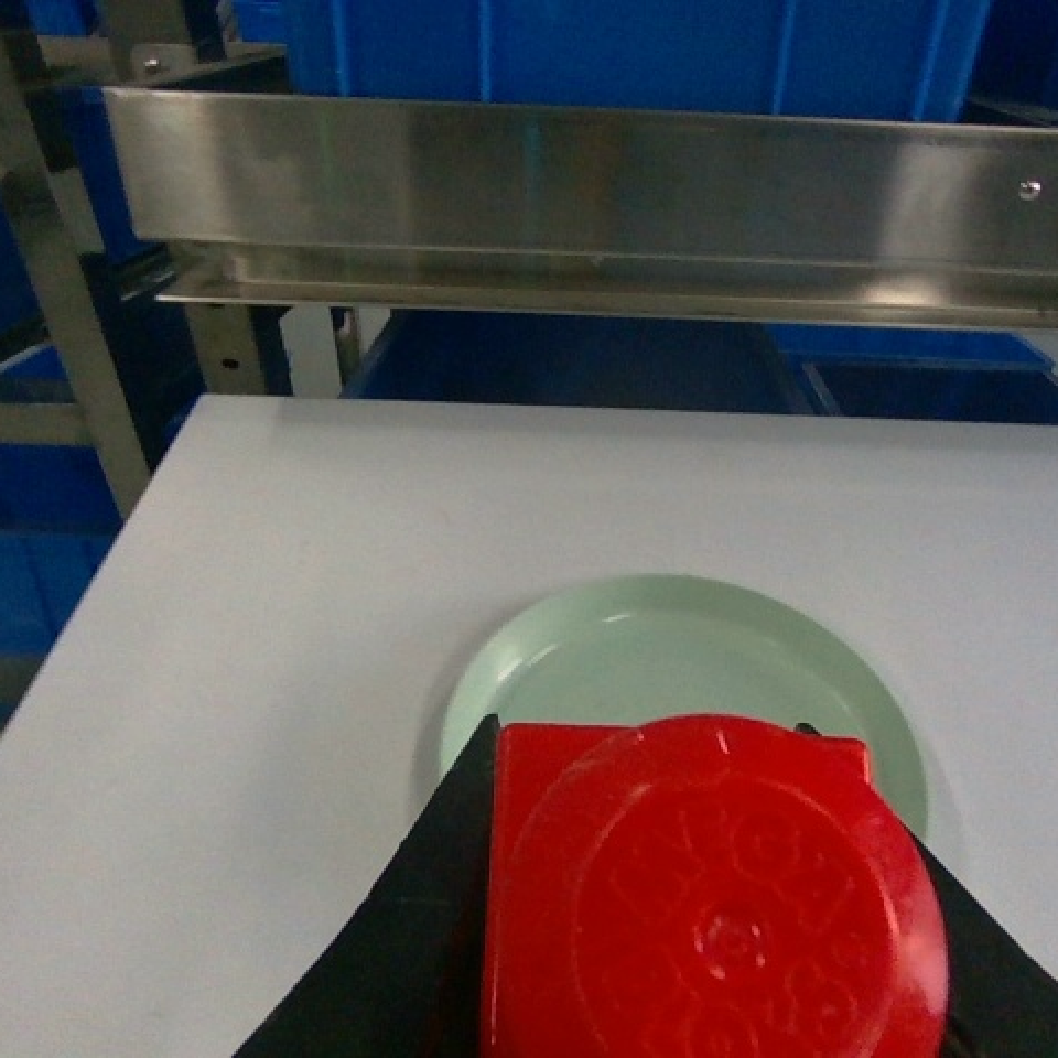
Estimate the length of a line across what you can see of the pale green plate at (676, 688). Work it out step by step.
Real size ≈ 18.1 cm
Opposite edges: (470, 664), (903, 716)
Size in the image = √((903 - 470)² + (716 - 664)²) = 436 px
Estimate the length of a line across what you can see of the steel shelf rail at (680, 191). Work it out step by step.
Real size ≈ 9.3 cm
Opposite edges: (675, 315), (684, 114)
Size in the image = √((684 - 675)² + (315 - 114)²) = 201 px
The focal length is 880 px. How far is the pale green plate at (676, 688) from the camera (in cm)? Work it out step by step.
Distance = focal length × real size / size in the image = 880 × 18.1 / 436 = 36.5 cm
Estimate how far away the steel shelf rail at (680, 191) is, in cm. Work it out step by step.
Distance = focal length × real size / size in the image = 880 × 9.3 / 201 = 40.7 cm
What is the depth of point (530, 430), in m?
0.53
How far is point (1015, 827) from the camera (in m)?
0.34
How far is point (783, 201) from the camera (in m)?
0.40
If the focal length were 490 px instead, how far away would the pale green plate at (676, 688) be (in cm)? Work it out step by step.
Distance = focal length × real size / size in the image = 490 × 18.1 / 436 = 20.3 cm
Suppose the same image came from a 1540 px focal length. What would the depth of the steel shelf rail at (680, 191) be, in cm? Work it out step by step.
Distance = focal length × real size / size in the image = 1540 × 9.3 / 201 = 71.3 cm
